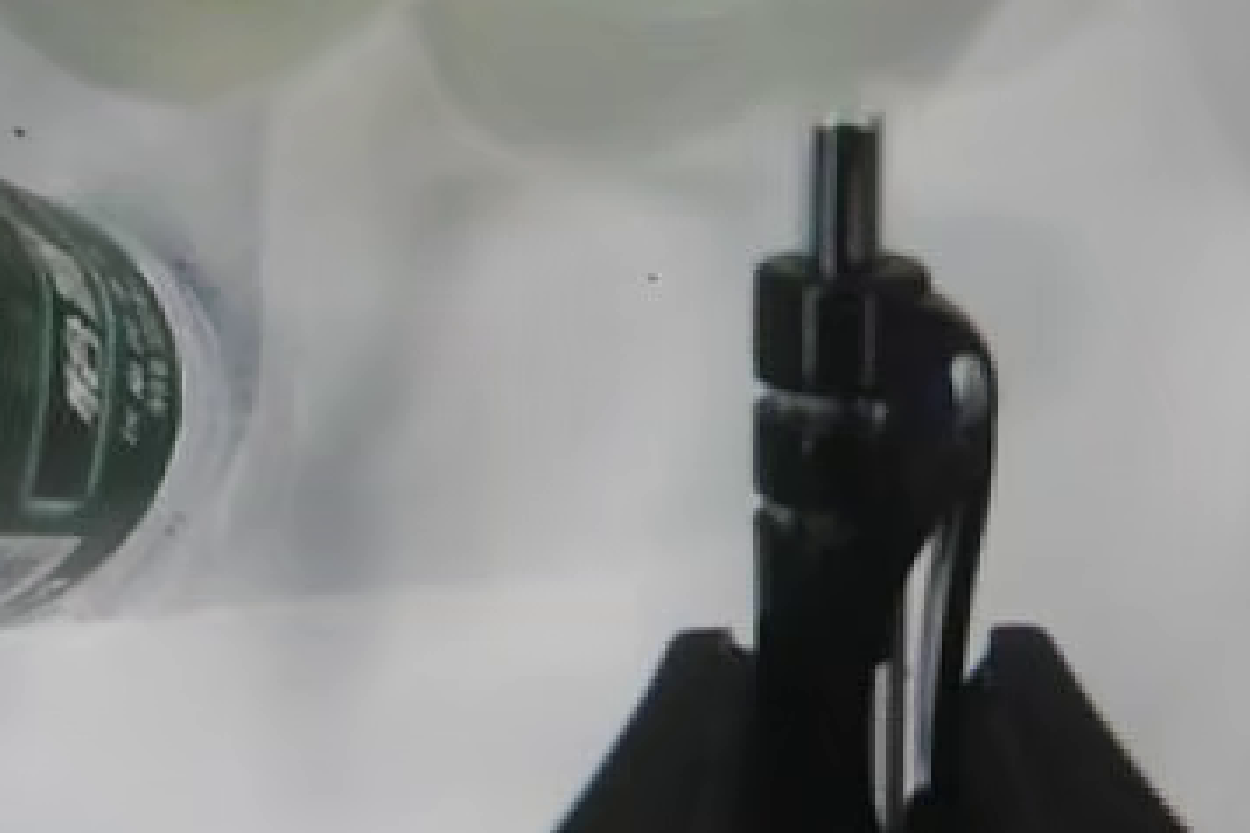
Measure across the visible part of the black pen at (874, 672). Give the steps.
Real size ~ 1.3 cm
Opposite edges: (754, 670), (968, 675)
Size in the image = sqrt((968 - 754)**2 + (675 - 670)**2) = 214 px
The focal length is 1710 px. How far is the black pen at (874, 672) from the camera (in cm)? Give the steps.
Depth = focal length * real size / size in the image = 1710 * 1.3 / 214 = 10.4 cm
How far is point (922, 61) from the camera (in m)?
0.270
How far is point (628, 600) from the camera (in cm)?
25.8
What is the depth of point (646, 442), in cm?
26.1
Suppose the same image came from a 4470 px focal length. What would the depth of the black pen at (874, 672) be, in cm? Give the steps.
Depth = focal length * real size / size in the image = 4470 * 1.3 / 214 = 27.2 cm
